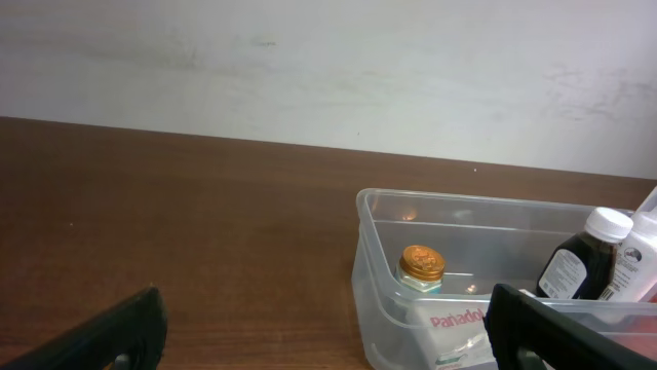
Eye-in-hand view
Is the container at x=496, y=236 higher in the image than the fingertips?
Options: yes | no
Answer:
yes
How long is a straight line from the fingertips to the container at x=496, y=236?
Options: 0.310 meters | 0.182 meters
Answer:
0.310 meters
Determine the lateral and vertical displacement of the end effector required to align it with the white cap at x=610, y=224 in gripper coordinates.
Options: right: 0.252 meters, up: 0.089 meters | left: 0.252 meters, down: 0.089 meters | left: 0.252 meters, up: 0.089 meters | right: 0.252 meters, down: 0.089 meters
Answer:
right: 0.252 meters, down: 0.089 meters
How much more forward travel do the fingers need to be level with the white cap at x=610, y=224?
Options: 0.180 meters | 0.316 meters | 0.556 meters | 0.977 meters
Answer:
0.180 meters
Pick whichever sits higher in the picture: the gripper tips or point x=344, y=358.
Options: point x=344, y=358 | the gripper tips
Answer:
the gripper tips
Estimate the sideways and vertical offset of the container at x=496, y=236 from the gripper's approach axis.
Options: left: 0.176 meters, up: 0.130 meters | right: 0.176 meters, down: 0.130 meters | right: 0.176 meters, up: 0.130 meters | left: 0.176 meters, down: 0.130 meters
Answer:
right: 0.176 meters, down: 0.130 meters
